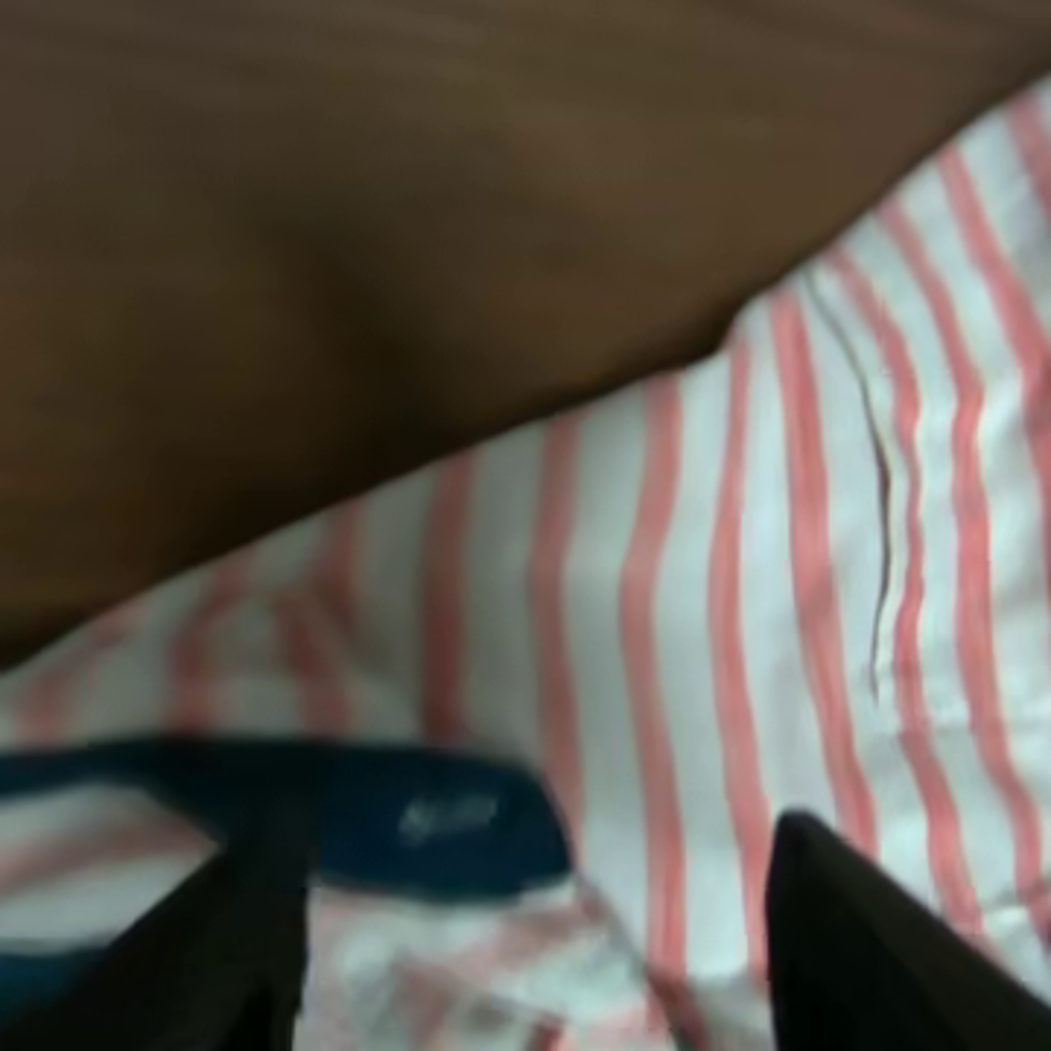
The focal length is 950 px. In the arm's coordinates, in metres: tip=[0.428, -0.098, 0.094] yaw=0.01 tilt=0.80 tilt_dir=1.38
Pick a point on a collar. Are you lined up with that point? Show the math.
Collar: pixel (421, 824)
Spot straight below the gripper: (418, 851)
Offset right in the image: about 0.000 m
Offset up in the image: about 0.004 m
Image right, in the arm's axes = (cos(yaw), sin(yaw)) = (cos(0.01), sin(0.01)) = (1.000, 0.010)
Image up, in the arm's axes = (-sin(yaw), cos(yaw)) = (-0.010, 1.000)
Move = offset right * image right + offset up * image up = 0.000 * (1.000, 0.010) + 0.004 * (-0.010, 1.000) = (0.000, 0.004) m
Target = tip + move = (0.428, -0.098) + (0.000, 0.004) = (0.428, -0.094) m
Length of the move = sqrt(0.000^2 + 0.004^2) = 0.004 m
Lined up (within 0.02 m)? 0.004 < 0.02, so yes
